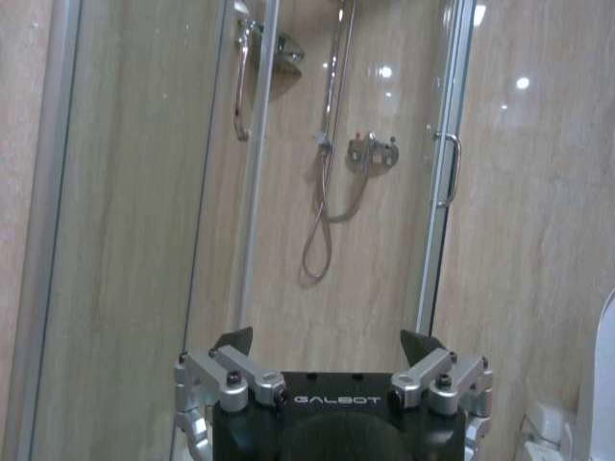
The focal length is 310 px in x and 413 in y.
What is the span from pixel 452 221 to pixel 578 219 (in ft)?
1.411

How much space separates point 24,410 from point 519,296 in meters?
1.498

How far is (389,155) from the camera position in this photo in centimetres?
129.9

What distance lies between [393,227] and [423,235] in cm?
40.9

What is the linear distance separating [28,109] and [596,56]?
1.713 m

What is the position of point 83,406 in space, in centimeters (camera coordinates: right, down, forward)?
(-59.2, 33.5, 79.5)

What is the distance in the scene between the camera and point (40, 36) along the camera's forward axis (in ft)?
2.139

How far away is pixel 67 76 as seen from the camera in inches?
27.09

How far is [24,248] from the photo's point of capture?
0.664 meters

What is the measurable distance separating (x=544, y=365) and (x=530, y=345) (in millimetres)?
67

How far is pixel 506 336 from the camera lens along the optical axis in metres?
1.183

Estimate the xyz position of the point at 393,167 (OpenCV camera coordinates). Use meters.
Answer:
(0.331, -0.204, 1.312)

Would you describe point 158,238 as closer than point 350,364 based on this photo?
Yes

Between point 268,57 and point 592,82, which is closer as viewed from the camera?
point 268,57

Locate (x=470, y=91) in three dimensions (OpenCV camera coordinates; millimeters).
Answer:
(607, -411, 1221)

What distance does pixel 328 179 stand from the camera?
54.06 inches

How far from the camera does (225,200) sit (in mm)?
1353

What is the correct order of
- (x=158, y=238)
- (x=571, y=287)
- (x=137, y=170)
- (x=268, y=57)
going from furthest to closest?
1. (x=571, y=287)
2. (x=158, y=238)
3. (x=137, y=170)
4. (x=268, y=57)

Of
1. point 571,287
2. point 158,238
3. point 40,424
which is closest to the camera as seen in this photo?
point 40,424

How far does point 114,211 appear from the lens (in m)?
0.823

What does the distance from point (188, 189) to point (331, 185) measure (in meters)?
0.580

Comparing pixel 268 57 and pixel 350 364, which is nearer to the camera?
pixel 268 57

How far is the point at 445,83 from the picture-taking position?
875 millimetres
